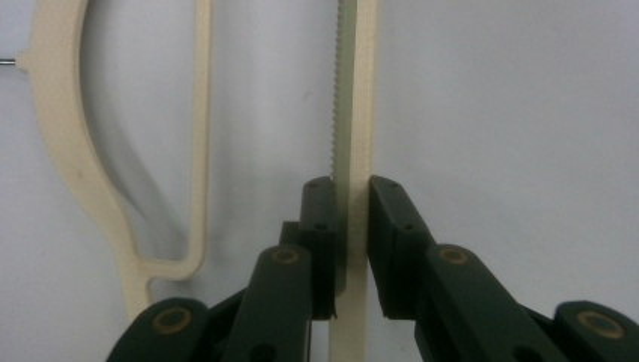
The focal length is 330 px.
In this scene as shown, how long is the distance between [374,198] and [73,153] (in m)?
0.091

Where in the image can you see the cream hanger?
(67, 151)

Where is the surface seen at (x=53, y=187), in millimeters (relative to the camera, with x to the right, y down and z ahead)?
(-110, 3, 135)

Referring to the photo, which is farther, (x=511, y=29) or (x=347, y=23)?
(x=511, y=29)

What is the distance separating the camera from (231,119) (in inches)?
5.11

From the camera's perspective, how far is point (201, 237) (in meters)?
0.133

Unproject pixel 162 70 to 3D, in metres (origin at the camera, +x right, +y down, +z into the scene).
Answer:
(-0.062, -0.044, 0.129)

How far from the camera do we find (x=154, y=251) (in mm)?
134

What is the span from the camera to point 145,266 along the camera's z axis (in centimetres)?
10.7

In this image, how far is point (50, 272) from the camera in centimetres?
13.7

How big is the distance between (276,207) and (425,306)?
0.076m

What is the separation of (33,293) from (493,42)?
21.3cm

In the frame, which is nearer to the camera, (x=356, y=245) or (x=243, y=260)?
(x=356, y=245)

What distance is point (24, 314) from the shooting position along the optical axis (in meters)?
0.139

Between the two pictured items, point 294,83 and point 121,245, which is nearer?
point 121,245

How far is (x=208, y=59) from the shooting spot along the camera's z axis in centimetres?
12.8

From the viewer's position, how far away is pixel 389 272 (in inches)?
2.93

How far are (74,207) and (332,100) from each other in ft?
0.377
